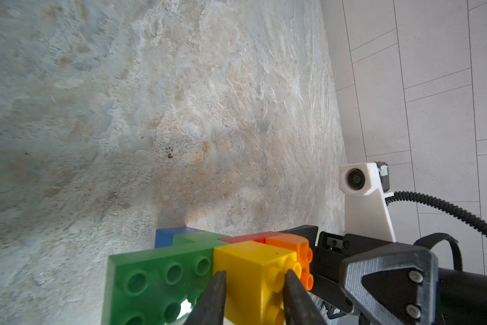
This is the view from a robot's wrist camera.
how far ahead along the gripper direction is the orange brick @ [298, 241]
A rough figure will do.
2 cm
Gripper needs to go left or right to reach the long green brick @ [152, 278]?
left
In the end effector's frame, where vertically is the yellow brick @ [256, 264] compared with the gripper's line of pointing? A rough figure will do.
up by 2 cm
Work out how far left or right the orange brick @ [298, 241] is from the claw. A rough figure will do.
right by 3 cm
